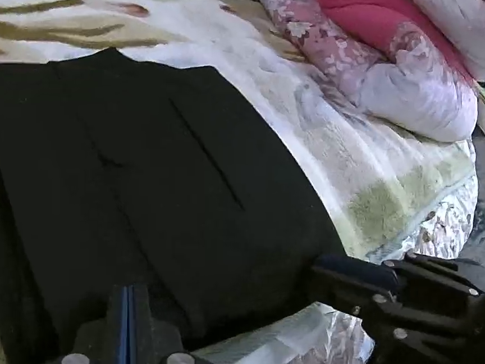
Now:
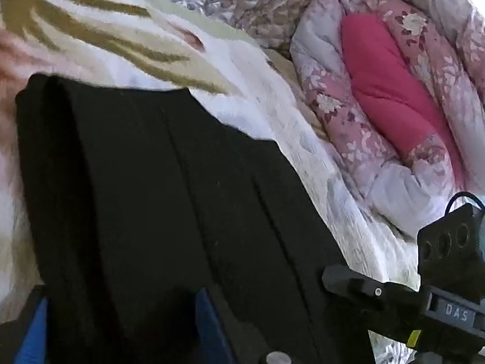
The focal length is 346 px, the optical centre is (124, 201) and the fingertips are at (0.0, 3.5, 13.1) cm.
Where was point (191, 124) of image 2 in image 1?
[93, 68]
